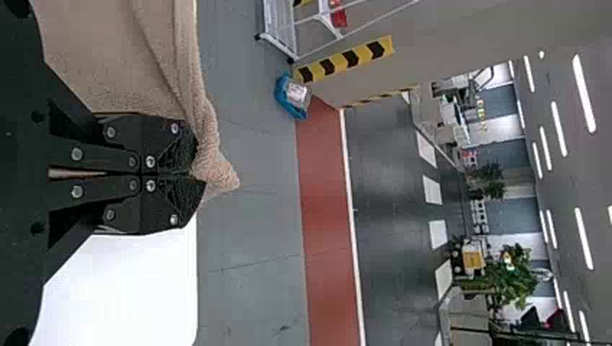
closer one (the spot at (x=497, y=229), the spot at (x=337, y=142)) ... spot at (x=337, y=142)
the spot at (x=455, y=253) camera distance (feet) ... 27
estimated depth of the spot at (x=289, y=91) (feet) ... 7
